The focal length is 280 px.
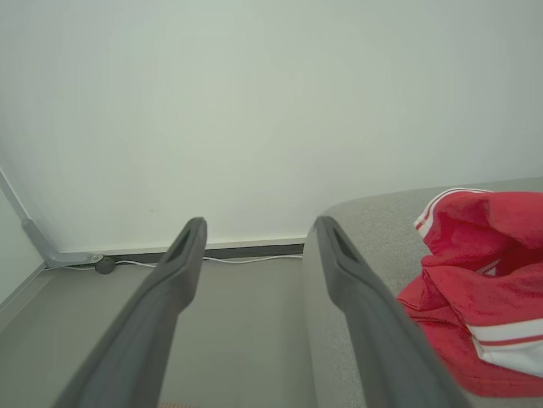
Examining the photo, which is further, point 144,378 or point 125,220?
point 125,220

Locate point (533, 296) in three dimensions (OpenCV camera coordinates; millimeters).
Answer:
(172, 60, 188)

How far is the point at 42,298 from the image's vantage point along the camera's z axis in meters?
0.82

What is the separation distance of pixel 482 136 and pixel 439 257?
591mm

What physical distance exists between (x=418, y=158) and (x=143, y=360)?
2.565ft

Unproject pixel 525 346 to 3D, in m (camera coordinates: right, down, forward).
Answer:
(0.169, 0.095, 0.189)

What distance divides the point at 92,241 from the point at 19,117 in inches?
16.55

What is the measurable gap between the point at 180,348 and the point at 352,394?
0.51 meters

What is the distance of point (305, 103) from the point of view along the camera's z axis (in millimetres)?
656

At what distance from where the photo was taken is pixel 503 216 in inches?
7.64

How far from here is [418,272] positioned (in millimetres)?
320

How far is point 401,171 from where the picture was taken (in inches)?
29.17

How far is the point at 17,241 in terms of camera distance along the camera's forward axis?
776mm

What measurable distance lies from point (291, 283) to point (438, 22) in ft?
2.23

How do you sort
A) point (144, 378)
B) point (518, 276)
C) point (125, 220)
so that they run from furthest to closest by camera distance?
point (125, 220), point (518, 276), point (144, 378)

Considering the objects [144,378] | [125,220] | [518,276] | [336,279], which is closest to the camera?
[144,378]

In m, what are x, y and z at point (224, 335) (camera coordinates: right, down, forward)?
(-0.113, 0.314, 0.661)

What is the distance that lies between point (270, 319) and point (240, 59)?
0.61 meters

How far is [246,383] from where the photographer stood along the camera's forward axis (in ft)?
1.84

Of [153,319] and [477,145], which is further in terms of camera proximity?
[477,145]

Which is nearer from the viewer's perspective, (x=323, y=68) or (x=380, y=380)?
(x=380, y=380)

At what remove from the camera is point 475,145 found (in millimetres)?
697

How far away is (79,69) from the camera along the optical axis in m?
0.62
